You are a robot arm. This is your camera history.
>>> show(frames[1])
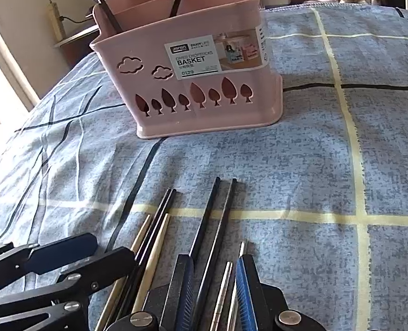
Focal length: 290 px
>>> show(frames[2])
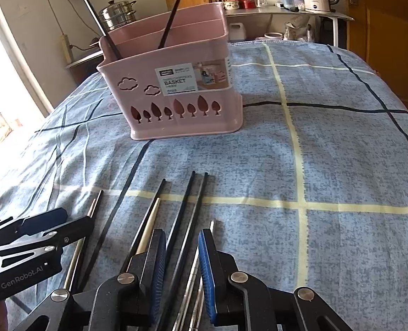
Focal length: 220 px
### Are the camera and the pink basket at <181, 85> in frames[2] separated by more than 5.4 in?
Yes.

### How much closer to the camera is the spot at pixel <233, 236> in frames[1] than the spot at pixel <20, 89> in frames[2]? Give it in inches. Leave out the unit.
33.8

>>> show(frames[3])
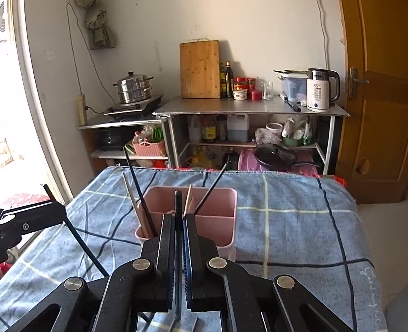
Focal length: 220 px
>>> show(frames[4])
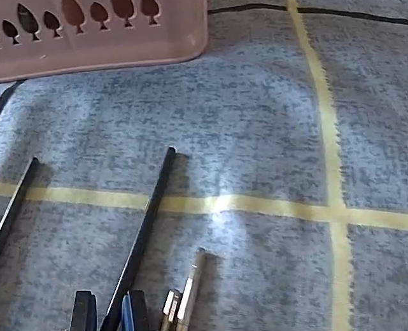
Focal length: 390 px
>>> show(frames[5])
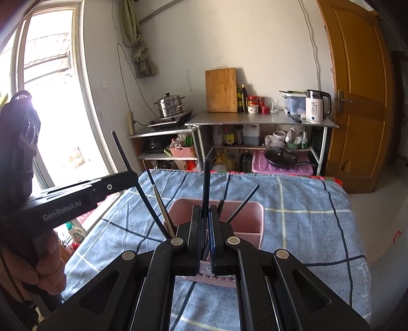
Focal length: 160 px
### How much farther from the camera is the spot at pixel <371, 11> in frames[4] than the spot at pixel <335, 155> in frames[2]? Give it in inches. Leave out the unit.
1.9

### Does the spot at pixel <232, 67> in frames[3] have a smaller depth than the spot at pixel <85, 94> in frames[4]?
No.

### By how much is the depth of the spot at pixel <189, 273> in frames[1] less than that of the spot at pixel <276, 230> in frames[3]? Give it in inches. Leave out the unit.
12.7

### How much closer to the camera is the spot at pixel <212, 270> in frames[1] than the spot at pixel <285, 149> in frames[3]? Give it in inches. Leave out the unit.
47.4

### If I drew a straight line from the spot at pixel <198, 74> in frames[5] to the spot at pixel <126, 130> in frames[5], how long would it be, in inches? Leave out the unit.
36.0

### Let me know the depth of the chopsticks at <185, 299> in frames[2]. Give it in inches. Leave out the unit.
5.0

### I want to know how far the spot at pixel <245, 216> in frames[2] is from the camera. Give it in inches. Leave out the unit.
6.5

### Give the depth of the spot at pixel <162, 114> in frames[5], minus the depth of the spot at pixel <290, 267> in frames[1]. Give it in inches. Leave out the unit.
48.2

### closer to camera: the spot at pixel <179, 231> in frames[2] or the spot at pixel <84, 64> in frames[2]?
spot at pixel <179, 231> in frames[2]

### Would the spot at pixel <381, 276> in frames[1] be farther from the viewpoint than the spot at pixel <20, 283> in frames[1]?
No.

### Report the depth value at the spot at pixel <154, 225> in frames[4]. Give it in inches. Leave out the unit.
5.6

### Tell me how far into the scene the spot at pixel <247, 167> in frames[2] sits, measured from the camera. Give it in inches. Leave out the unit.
7.9

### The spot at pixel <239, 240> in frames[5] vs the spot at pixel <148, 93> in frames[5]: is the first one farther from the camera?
No.

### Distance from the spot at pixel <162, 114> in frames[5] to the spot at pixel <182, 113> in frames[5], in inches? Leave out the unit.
7.1

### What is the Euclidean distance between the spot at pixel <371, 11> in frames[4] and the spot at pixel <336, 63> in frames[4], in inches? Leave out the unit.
3.1

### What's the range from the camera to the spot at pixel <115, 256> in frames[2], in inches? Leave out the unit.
6.3

